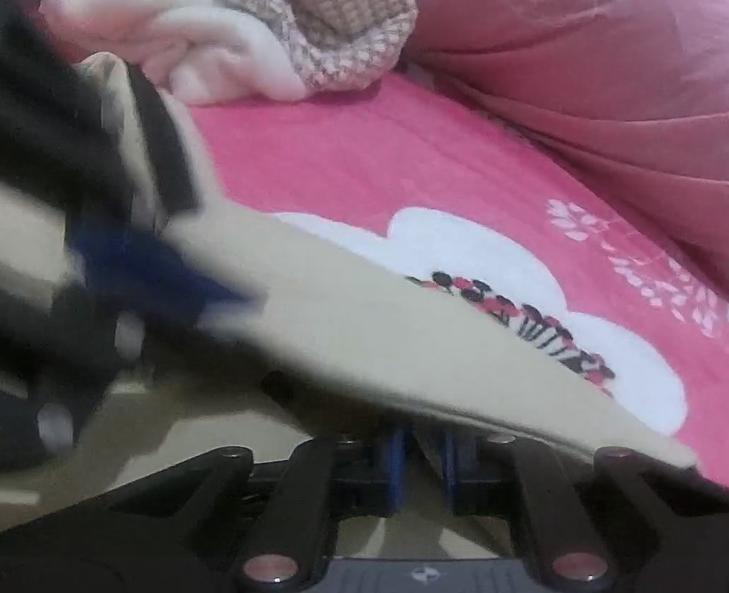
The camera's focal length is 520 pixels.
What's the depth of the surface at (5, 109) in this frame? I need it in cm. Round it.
Somewhere near 9 cm.
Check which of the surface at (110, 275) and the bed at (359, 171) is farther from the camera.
My answer is the bed at (359, 171).
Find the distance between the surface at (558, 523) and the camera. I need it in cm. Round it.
The camera is 6 cm from the surface at (558, 523).
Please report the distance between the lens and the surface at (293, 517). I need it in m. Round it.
Roughly 0.07 m from the viewpoint.
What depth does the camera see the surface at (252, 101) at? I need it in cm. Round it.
34 cm.
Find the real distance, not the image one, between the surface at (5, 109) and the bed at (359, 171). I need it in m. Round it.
Just about 0.24 m.
